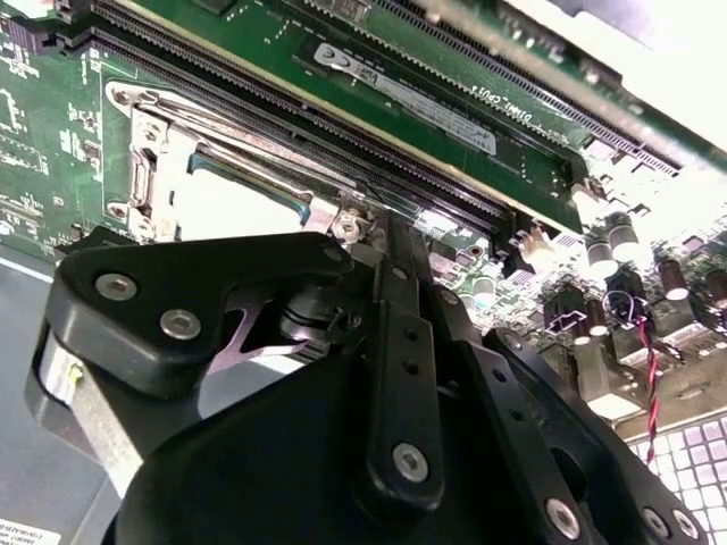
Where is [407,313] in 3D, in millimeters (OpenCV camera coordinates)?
(10, 10, 100)

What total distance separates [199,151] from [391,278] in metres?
0.077

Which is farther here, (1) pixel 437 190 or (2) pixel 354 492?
(1) pixel 437 190

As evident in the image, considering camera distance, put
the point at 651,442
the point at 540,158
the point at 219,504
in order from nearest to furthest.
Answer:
the point at 219,504 < the point at 540,158 < the point at 651,442

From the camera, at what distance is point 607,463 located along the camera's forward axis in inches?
3.58

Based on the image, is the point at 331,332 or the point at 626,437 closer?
the point at 331,332

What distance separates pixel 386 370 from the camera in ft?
0.260

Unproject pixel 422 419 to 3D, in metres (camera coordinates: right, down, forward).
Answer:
(0.010, 0.024, 0.073)

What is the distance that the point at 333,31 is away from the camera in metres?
0.110

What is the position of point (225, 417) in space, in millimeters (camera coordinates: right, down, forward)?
(-20, 22, 66)

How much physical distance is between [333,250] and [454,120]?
4.4cm

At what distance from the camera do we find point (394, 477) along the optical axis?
0.061 meters

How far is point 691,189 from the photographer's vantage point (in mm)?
128

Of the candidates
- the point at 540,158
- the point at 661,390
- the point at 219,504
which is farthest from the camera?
the point at 661,390

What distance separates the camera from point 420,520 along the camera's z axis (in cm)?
6.2

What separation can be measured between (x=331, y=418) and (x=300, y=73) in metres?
0.070

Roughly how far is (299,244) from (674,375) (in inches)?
5.75

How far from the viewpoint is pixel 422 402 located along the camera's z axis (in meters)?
0.076

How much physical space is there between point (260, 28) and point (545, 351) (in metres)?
0.167

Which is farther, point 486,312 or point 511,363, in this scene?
point 486,312

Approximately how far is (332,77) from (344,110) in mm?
10

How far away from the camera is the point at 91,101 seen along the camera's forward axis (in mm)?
144

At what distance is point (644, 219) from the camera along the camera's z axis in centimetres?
13.9
